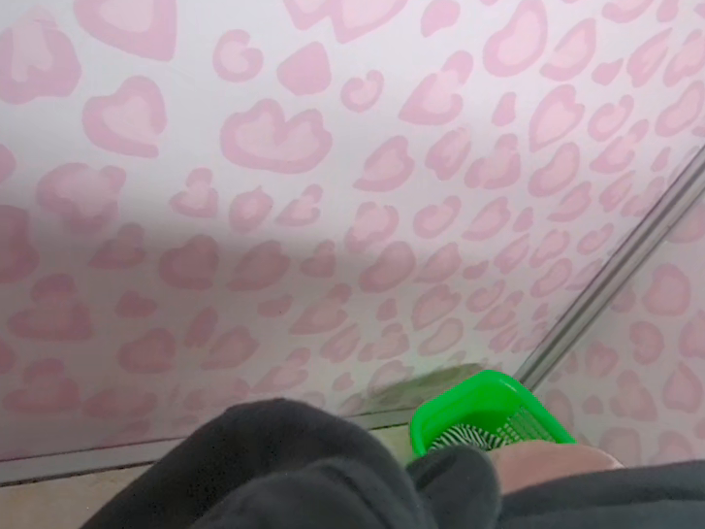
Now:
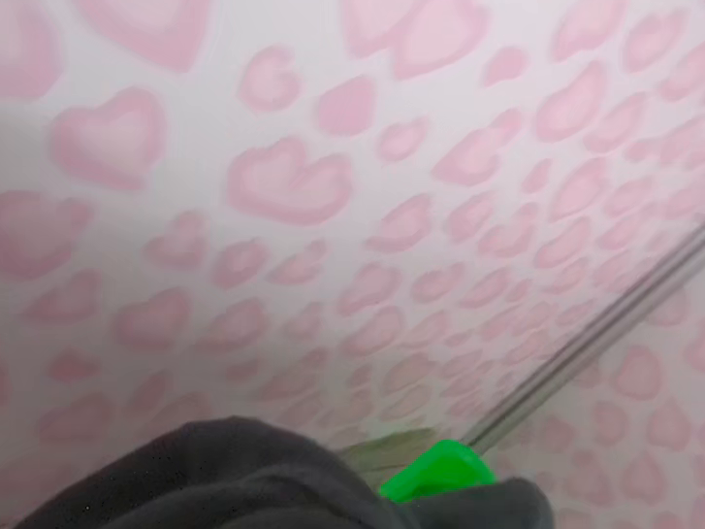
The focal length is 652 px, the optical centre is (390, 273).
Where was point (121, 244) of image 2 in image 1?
[152, 200]
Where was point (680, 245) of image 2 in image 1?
[691, 162]
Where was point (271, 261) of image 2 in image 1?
[276, 206]
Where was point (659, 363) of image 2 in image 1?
[686, 278]
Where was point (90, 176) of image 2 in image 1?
[118, 148]
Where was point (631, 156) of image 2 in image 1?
[600, 80]
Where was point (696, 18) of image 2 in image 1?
out of view
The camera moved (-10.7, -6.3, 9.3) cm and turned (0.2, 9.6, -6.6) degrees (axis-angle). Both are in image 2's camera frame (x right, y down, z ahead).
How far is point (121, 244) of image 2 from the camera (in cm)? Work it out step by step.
Match in image 1: (152, 200)
Lens distortion: small
With the camera's turn undone = (152, 200) rotated by (-0.2, -9.6, 6.6) degrees = (30, 161)
Parallax in x = 30 - 121 = -91 px
Pixels from centre = 30 - 390 = -360 px
Depth = (focal length * move right - pixels from centre * move ahead) / parallax = (652 * (-10.7) - (-360) * 9.3) / (-91) = (-6976.4 - (-3348)) / (-91) = -3628.4 / (-91) = 39.9 cm
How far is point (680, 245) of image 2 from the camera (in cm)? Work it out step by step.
Match in image 1: (691, 162)
Lens distortion: small, but non-square pixels can throw off triangulation
Depth by eye ~ 83.8 cm
